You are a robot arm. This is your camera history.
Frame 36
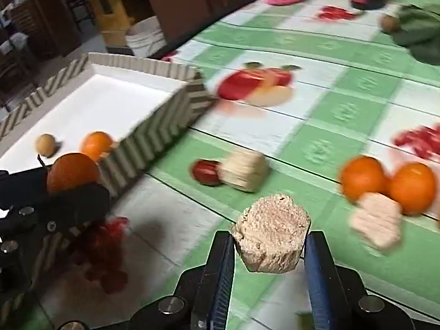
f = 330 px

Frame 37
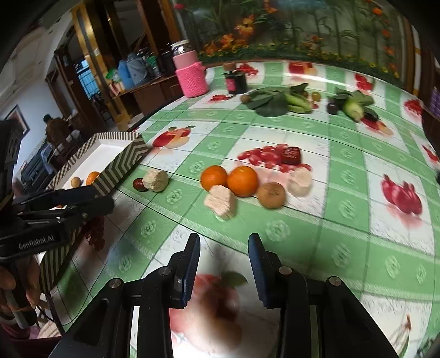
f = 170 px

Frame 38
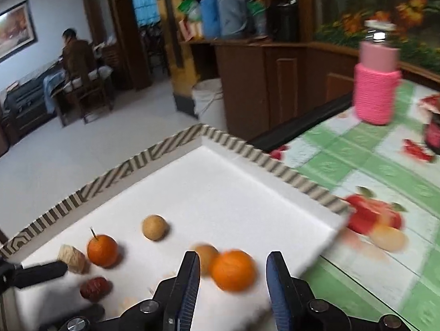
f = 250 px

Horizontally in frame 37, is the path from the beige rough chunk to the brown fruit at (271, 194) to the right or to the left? Right
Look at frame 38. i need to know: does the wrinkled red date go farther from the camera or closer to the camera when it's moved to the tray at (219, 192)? Farther
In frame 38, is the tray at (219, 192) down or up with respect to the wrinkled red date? Up
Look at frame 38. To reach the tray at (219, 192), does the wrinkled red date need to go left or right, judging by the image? Right
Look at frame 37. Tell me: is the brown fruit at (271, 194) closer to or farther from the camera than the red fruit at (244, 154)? Closer
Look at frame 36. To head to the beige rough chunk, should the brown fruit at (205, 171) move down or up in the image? Down
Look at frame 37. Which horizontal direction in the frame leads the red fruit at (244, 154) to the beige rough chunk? Left
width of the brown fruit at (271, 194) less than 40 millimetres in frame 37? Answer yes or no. Yes
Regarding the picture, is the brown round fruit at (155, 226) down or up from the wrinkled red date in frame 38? Up
